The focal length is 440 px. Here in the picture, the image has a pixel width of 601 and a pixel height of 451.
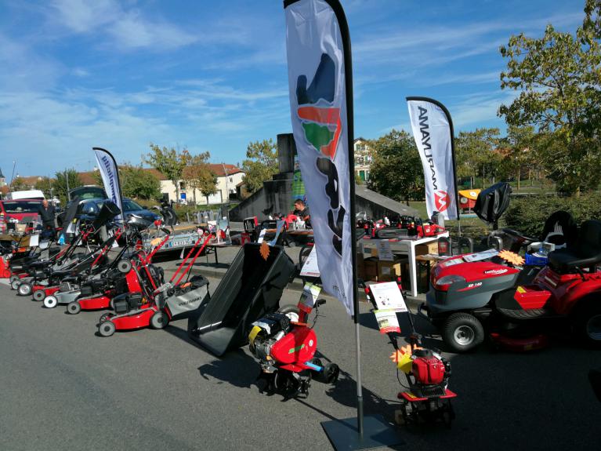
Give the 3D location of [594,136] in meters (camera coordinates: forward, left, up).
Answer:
(10.50, -7.04, 2.14)

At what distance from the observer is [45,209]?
1714cm

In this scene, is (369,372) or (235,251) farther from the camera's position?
(235,251)

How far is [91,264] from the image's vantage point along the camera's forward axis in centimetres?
1024

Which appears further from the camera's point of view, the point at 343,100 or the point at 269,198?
the point at 269,198

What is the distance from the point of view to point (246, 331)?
576 centimetres

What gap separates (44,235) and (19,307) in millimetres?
6679

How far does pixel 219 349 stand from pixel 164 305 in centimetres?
186

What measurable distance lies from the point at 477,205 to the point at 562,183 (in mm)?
5226

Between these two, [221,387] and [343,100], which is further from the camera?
[221,387]

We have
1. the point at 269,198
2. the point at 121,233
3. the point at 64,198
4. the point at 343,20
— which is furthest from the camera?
the point at 64,198

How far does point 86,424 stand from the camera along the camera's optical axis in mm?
4215

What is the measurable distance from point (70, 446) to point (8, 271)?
11.6 metres

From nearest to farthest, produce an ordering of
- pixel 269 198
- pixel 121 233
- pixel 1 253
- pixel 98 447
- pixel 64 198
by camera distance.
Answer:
pixel 98 447, pixel 121 233, pixel 1 253, pixel 269 198, pixel 64 198

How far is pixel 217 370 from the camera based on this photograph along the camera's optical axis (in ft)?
17.7

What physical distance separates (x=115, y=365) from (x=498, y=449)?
4573 mm

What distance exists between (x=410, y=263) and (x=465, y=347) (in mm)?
2506

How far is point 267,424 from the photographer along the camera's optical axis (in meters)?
4.04

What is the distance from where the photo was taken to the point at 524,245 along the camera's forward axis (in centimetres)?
718

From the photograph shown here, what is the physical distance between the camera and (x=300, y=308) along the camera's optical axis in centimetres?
450

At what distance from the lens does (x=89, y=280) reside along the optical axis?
8891 mm

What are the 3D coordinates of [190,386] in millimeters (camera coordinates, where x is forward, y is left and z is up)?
(4977, 1246, -1825)

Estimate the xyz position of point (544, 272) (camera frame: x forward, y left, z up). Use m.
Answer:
(5.85, -3.27, -0.63)
